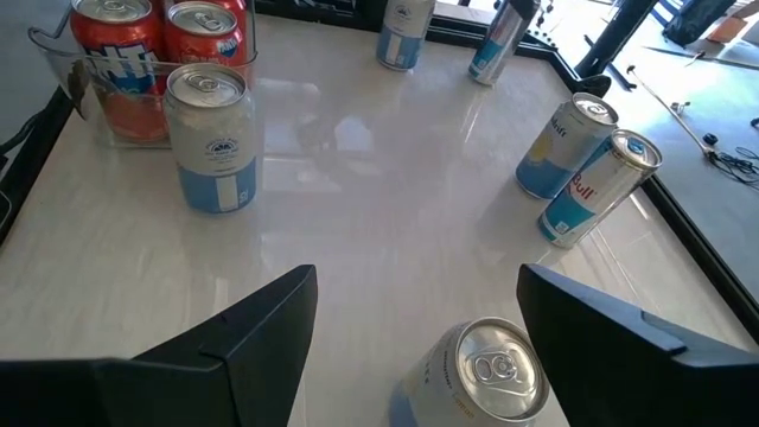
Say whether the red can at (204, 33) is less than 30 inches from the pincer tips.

yes

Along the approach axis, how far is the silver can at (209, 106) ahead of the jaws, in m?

0.185

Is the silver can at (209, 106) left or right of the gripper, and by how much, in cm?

left: 13.7

